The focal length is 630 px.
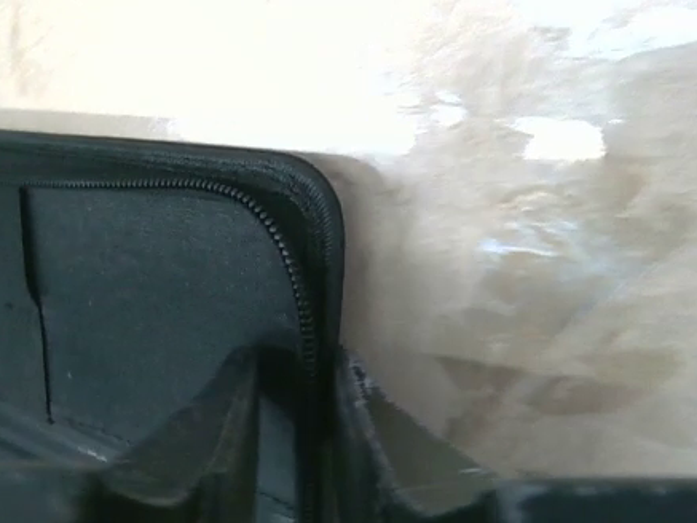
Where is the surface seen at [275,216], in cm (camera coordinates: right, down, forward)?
(-1.7, -1.0, 14.4)

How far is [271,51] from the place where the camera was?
5.92 inches

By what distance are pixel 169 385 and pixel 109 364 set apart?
23 mm

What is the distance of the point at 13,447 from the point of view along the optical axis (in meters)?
0.201

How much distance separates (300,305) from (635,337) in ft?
0.228

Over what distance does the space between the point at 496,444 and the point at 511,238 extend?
0.151 ft

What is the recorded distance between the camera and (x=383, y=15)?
138mm

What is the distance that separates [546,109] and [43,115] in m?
0.144

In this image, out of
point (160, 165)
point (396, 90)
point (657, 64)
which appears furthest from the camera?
point (160, 165)

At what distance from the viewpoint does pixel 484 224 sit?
135 millimetres

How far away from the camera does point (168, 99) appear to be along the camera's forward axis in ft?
0.541

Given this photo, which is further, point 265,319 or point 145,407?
point 145,407

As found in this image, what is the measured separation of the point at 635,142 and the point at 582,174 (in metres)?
0.011

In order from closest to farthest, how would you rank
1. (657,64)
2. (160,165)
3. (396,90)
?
1. (657,64)
2. (396,90)
3. (160,165)

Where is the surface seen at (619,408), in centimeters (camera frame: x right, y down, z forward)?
(5.5, 3.0, 12.9)

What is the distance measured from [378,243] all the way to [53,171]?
98 mm

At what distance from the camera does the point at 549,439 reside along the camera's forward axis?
0.444 feet

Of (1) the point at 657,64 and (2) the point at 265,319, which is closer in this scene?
(1) the point at 657,64

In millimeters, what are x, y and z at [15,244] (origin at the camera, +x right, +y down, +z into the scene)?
(-101, -5, 184)

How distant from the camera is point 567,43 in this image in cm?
12.4

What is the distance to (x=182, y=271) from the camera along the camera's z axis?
16.0 centimetres

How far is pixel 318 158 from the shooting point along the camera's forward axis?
149 mm

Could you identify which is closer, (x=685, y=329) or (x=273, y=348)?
(x=685, y=329)
